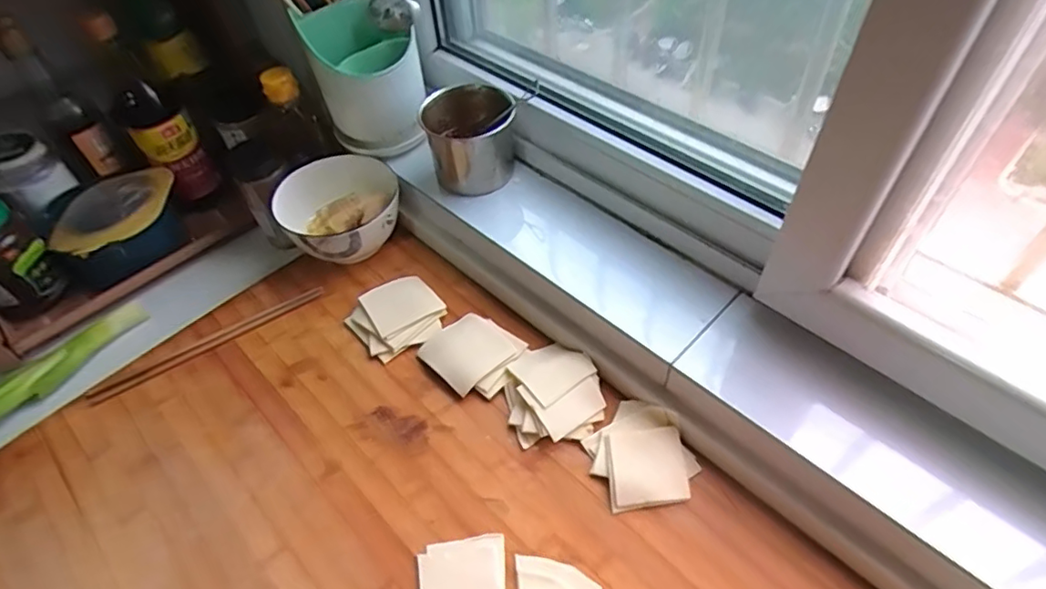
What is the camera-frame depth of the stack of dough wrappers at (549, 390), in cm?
51.2
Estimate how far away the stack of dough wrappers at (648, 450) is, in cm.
47.4
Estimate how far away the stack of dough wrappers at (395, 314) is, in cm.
57.3
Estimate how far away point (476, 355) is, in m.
0.532
